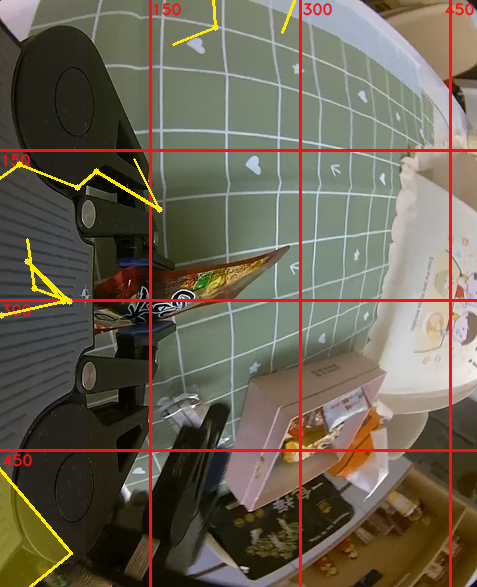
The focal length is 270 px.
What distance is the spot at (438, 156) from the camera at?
368 mm
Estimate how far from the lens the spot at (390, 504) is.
913 mm
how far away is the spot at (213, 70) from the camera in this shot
145 mm
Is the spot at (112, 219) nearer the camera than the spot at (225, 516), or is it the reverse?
the spot at (112, 219)
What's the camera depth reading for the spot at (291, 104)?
186 mm
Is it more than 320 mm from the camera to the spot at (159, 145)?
no
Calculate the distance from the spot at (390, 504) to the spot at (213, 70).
1659 mm
